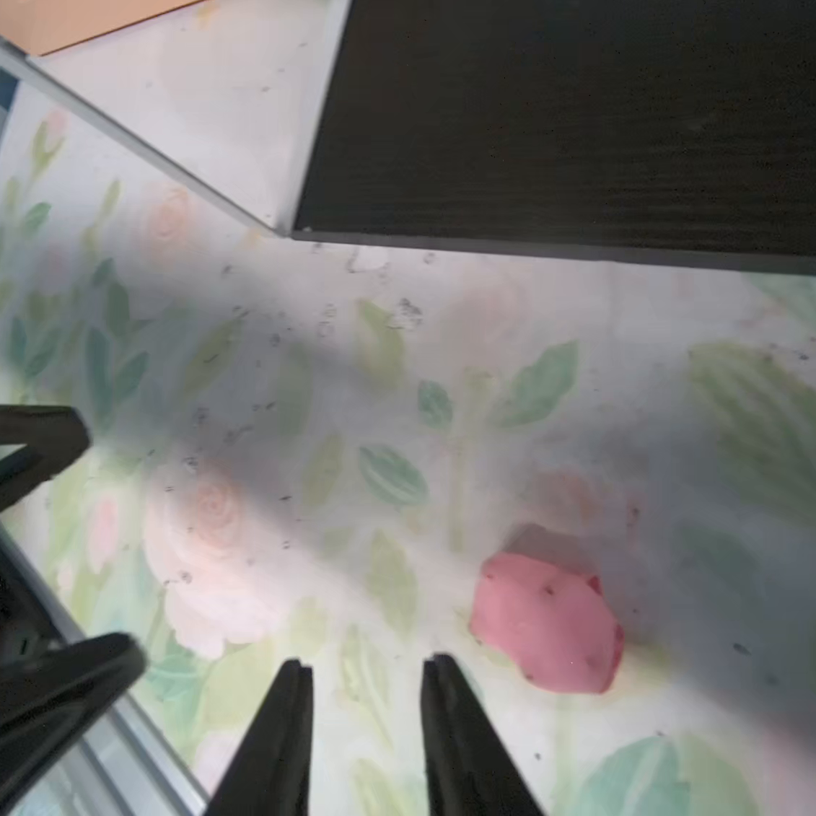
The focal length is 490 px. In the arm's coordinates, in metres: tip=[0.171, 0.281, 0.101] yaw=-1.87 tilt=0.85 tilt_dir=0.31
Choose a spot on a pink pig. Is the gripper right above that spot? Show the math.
Pink pig: at (542, 615)
Where the gripper would land: (495, 604)
Gap right in the picture ≈ 0.016 m
Gap up in the picture ≈ -0.001 m
Picture right, in the arm's axes = (cos(yaw), sin(yaw)) = (cos(-1.87), sin(-1.87)) = (-0.295, -0.956)
Picture up, in the arm's axes = (-sin(yaw), cos(yaw)) = (0.956, -0.295)
Move = gap right * picture right + gap up * picture up = 0.016 * (-0.295, -0.956) + (-0.001) * (0.956, -0.295) = (-0.006, -0.015) m
Goal = tip + move = (0.171, 0.281) + (-0.006, -0.015) = (0.165, 0.266) m
Distance to move = sqrt((-0.006)^2 + (-0.015)^2) = 0.016 m
Lined up (within 0.02 m)? 0.016 < 0.02, so yes
